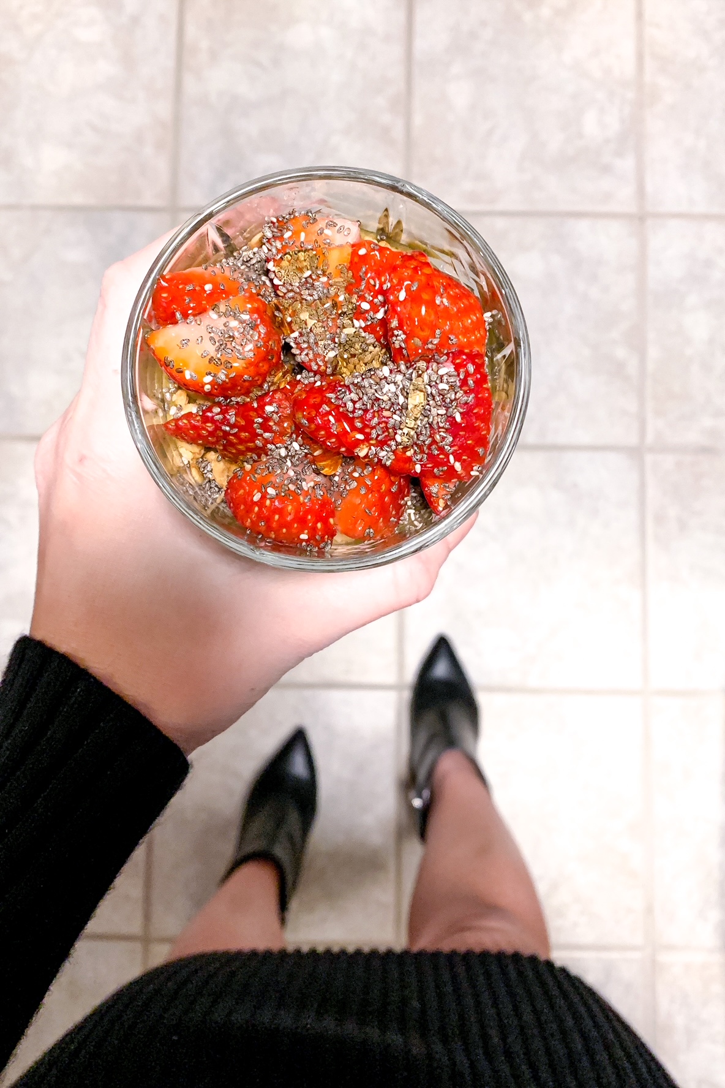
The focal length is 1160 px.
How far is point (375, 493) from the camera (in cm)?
24.4
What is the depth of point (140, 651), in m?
0.29
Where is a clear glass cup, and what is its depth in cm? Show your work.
Pixel: (383, 222)
Opposite edges: (171, 500), (464, 222)
Span in pixels = sqrt((464 - 171)**2 + (500 - 222)**2) = 404 px
Physical span ~ 8.9 cm
Distance = focal length * physical span / span in pixels = 1160 * 8.9 / 404 = 25.6 cm
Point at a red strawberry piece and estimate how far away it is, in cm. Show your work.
Pixel: (222, 347)
Opposite edges: (160, 362), (278, 333)
Span in pixels = sqrt((278 - 160)**2 + (362 - 333)**2) = 122 px
Physical span ~ 2.5 cm
Distance = focal length * physical span / span in pixels = 1160 * 2.5 / 122 = 23.8 cm
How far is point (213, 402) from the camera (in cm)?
24.1
